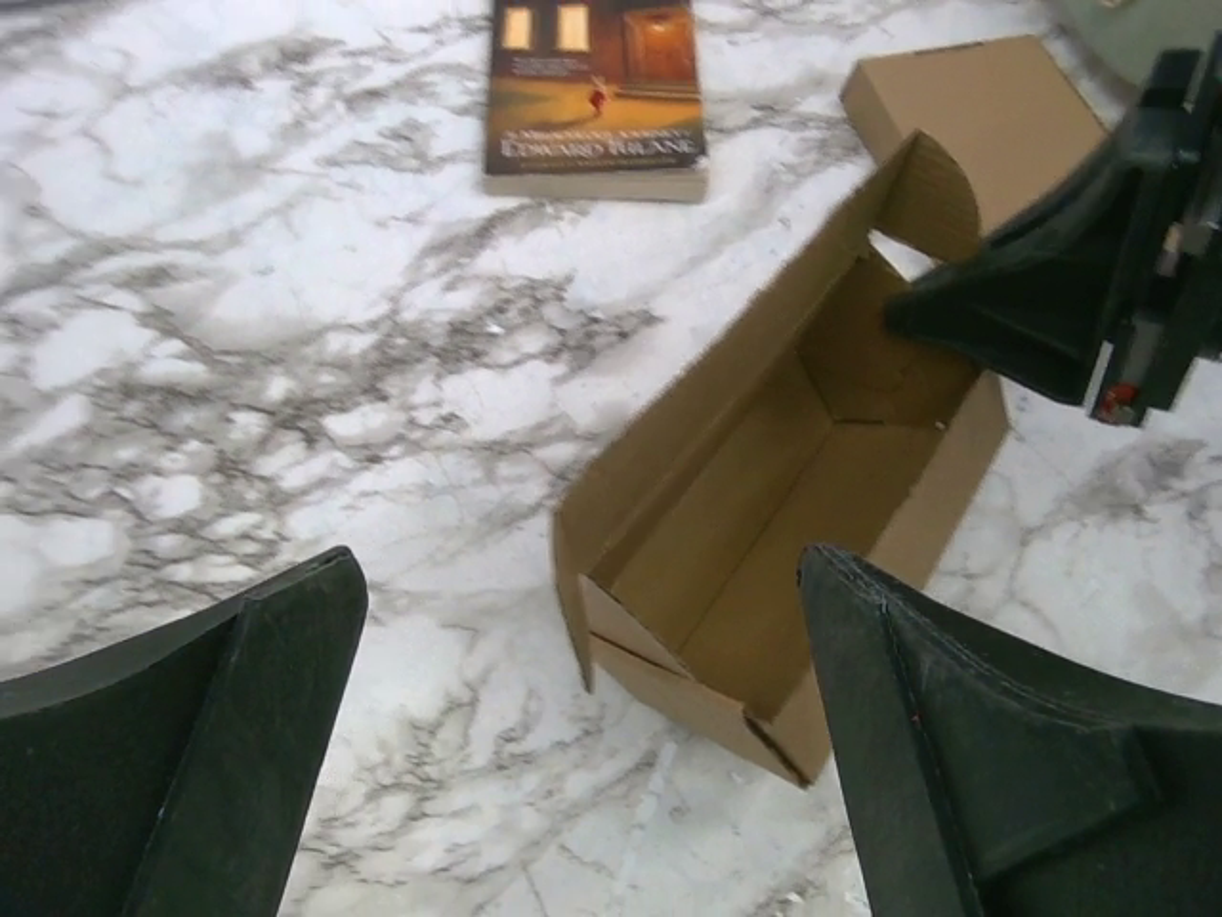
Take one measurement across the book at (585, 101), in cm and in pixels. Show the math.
Real span ≈ 12.6 cm
Opposite edges: (489, 101), (701, 101)
Span in pixels = 701 − 489 = 212 px
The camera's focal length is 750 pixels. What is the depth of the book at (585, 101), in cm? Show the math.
Distance from the camera = focal length × real span ÷ span in pixels = 750 × 12.6 ÷ 212 = 44.6 cm
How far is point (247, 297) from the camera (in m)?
0.390
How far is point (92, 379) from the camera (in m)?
0.364
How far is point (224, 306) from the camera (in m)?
0.387
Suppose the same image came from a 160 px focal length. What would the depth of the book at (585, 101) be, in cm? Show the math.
Distance from the camera = focal length × real span ÷ span in pixels = 160 × 12.6 ÷ 212 = 9.5 cm
